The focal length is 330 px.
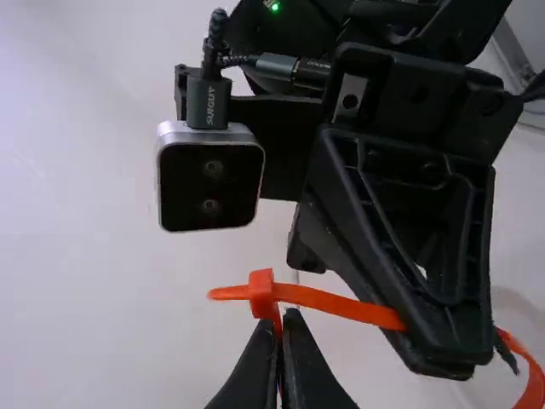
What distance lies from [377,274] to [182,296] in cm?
55.1

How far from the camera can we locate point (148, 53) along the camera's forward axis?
0.85 meters

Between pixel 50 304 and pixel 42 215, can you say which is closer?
pixel 50 304

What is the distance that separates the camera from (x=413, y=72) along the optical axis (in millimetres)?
119

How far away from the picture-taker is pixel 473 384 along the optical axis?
43.9 centimetres

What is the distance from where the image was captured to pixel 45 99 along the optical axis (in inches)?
25.44

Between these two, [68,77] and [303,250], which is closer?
[303,250]

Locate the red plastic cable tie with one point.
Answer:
[341,305]

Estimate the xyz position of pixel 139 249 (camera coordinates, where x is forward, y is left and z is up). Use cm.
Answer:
(57.8, 24.5, -7.2)

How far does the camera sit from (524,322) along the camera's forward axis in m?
0.45

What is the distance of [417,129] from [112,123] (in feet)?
2.62

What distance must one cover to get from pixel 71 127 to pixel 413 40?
670mm

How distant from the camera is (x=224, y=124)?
131 mm

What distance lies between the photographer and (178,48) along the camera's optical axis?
0.84 metres

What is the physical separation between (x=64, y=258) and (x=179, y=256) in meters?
0.22

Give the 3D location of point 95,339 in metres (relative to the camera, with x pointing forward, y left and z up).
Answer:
(0.420, 0.235, -0.168)

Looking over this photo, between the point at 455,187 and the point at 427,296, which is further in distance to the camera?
the point at 455,187

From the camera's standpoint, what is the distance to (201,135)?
127 mm
